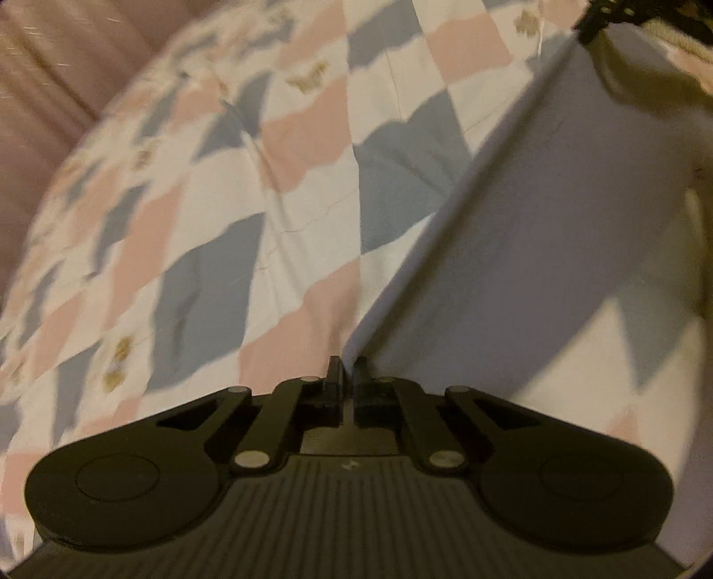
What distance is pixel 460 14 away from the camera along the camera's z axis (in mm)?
363

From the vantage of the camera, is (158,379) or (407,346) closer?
(407,346)

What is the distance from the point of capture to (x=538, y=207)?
0.691 feet

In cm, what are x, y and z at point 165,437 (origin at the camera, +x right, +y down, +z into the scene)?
(-4.3, 3.5, 6.2)

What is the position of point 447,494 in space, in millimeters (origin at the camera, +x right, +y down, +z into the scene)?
(18, 40, 51)

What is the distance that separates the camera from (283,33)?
19.69 inches

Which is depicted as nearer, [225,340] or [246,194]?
[225,340]

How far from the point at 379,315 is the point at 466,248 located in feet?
0.249

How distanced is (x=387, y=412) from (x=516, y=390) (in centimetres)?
12.7

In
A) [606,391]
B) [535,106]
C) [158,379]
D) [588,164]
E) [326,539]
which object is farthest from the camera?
[158,379]

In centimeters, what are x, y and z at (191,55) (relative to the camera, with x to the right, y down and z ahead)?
(-38.3, -55.3, 59.1)

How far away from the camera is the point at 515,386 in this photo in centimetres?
18.0

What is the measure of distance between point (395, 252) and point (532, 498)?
0.687 ft

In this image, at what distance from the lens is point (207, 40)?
24.50 inches

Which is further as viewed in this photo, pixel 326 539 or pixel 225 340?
pixel 225 340

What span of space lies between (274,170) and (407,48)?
25.5 centimetres

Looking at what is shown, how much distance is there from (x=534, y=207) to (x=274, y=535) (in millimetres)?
245

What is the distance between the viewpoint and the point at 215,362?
272mm

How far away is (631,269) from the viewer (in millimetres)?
176

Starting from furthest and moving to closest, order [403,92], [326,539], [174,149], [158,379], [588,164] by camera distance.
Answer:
[174,149] > [403,92] > [158,379] > [588,164] > [326,539]

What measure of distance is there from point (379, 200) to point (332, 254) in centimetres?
6.2

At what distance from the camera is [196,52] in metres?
0.591

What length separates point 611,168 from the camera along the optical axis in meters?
0.200
